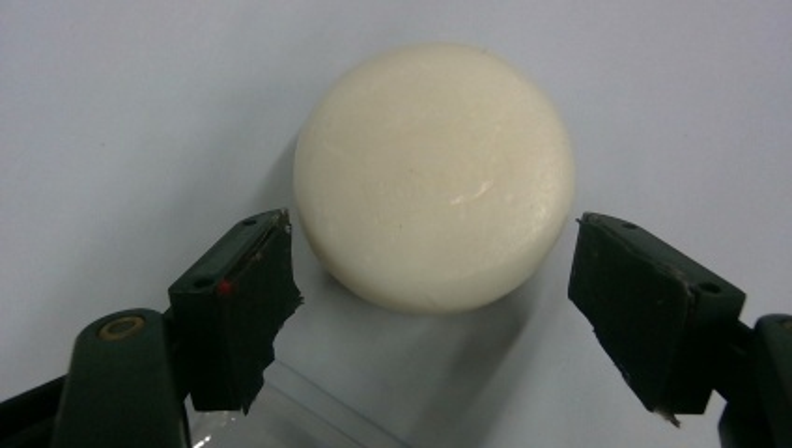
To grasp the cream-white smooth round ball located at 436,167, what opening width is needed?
0.063 meters
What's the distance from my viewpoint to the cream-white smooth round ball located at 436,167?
0.090 meters
